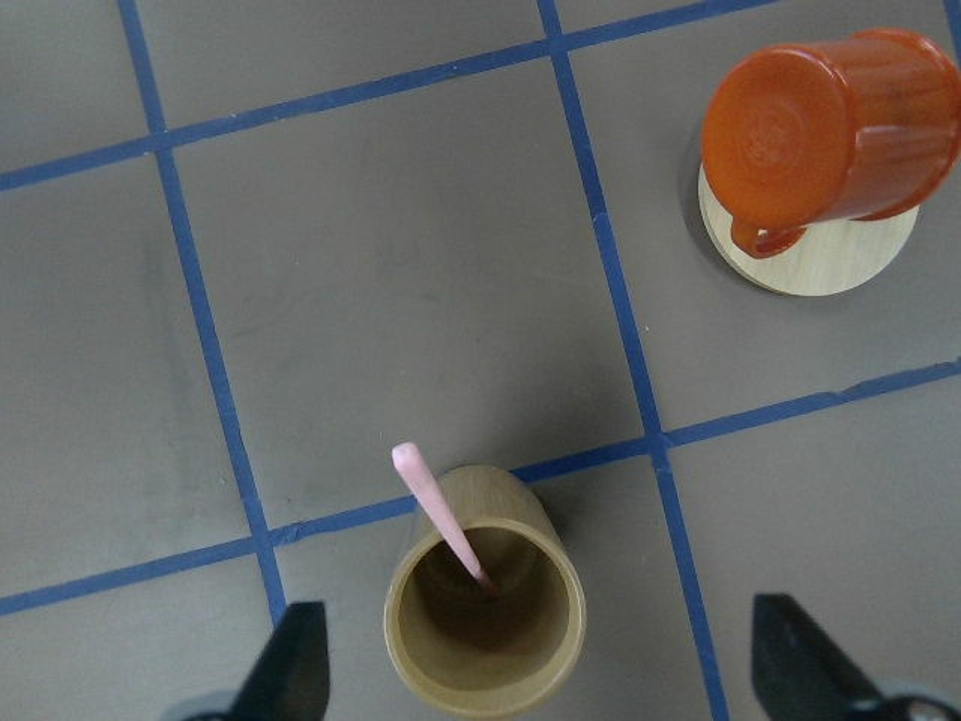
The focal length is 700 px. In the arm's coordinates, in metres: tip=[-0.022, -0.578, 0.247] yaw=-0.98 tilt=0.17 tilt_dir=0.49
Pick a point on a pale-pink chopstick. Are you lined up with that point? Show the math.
Pale-pink chopstick: at (409, 461)
Going straight down, the gripper lands at: (509, 521)
Gap right in the image ~ -0.032 m
Gap up in the image ~ 0.031 m
Image right, in the arm's axes = (cos(yaw), sin(yaw)) = (cos(-0.98), sin(-0.98)) = (0.557, -0.830)
Image up, in the arm's axes = (-sin(yaw), cos(yaw)) = (0.830, 0.557)
Move = gap right * image right + gap up * image up = -0.032 * (0.557, -0.830) + 0.031 * (0.830, 0.557) = (0.008, 0.044) m
Goal = tip + move = (-0.022, -0.578) + (0.008, 0.044) = (-0.014, -0.534) m
Length of the move = sqrt(0.008**2 + 0.044**2) = 0.045 m
Lined up (within 0.02 m)? 0.045 >= 0.02, so no
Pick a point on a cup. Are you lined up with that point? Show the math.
Cup: at (482, 654)
Going straight down, the gripper lands at: (509, 521)
Gap right in the image ~ -0.011 m
Gap up in the image ~ -0.071 m
Image right, in the arm's axes = (cos(yaw), sin(yaw)) = (cos(-0.98), sin(-0.98)) = (0.557, -0.830)
Image up, in the arm's axes = (-sin(yaw), cos(yaw)) = (0.830, 0.557)
Move = gap right * image right + gap up * image up = -0.011 * (0.557, -0.830) + (-0.071) * (0.830, 0.557) = (-0.065, -0.030) m
Goal = tip + move = (-0.022, -0.578) + (-0.065, -0.030) = (-0.087, -0.608) m
Length of the move = sqrt((-0.065)**2 + (-0.030)**2) = 0.072 m
Lined up (within 0.02 m)? 0.072 >= 0.02, so no
